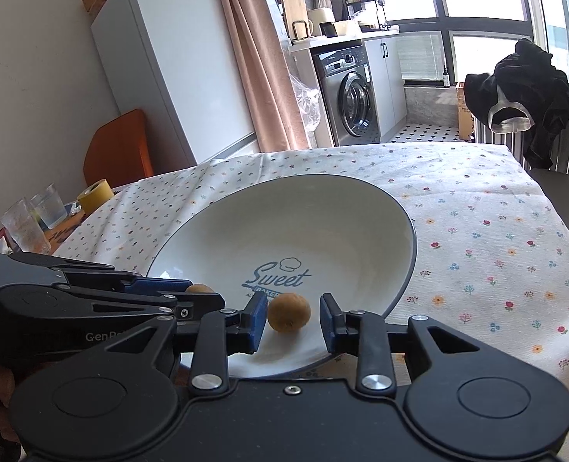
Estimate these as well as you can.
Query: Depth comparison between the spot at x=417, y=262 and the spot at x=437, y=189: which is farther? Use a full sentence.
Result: Of the pair the spot at x=417, y=262 and the spot at x=437, y=189, the one farther out is the spot at x=437, y=189.
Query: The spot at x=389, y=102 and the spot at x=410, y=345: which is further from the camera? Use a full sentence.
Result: Comparing the spot at x=389, y=102 with the spot at x=410, y=345, the object at greater depth is the spot at x=389, y=102.
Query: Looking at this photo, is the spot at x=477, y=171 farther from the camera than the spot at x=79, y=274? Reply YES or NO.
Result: YES
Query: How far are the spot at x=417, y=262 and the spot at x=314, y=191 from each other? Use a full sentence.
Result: The estimated distance from the spot at x=314, y=191 to the spot at x=417, y=262 is 11.2 centimeters.
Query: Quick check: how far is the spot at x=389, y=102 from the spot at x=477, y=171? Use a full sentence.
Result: A straight line from the spot at x=389, y=102 to the spot at x=477, y=171 would be 211.5 centimeters long.
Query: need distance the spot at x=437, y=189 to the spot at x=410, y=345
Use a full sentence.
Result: A string stretched from the spot at x=437, y=189 to the spot at x=410, y=345 would measure 23.0 centimeters.
